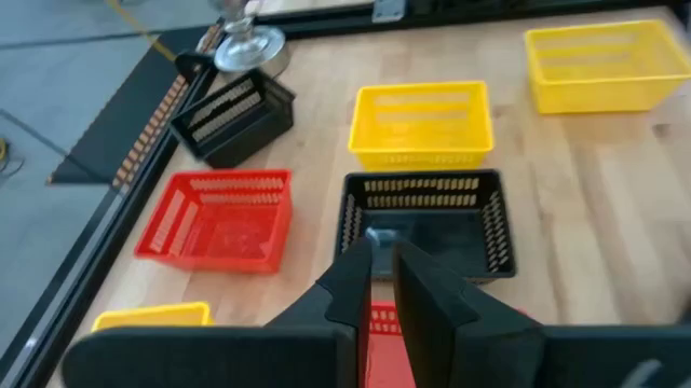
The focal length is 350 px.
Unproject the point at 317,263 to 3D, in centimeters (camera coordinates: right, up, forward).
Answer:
(-3.2, -7.1, 37.5)

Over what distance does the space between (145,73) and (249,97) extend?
2272mm

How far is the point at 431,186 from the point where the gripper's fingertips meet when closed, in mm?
265

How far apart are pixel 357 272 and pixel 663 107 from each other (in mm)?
517

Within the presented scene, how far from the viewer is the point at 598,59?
0.459m

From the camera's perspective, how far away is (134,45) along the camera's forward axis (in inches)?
103.83

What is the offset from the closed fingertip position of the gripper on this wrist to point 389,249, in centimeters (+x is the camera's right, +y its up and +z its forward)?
(3.2, -3.5, 25.5)

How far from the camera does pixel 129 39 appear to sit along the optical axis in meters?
2.718

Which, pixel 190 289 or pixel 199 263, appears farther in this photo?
pixel 190 289

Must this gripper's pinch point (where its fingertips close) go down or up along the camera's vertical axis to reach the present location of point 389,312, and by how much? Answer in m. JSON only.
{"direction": "down", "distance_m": 0.076}

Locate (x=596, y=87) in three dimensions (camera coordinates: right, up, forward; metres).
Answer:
(0.280, 0.124, 0.390)

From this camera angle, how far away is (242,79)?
1.695 feet

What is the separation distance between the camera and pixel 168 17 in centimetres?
282.6

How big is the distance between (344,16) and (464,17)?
0.213m

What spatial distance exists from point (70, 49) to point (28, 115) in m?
0.833

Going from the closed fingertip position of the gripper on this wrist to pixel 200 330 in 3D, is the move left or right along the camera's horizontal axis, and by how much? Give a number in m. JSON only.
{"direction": "left", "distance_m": 0.025}

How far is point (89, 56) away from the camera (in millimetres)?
2656

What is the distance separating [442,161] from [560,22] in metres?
0.374

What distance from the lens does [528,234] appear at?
0.351m

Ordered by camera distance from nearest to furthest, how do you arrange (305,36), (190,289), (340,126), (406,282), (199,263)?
(406,282) → (199,263) → (190,289) → (340,126) → (305,36)

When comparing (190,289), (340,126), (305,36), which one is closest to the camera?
(190,289)

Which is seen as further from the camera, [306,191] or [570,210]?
[306,191]

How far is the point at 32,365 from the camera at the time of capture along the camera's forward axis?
0.346m

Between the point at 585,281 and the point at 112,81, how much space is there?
2878 mm

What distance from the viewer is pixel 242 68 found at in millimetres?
569

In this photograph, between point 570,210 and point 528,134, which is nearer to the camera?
point 570,210

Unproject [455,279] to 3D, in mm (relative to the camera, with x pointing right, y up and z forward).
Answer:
(23, -18, 77)
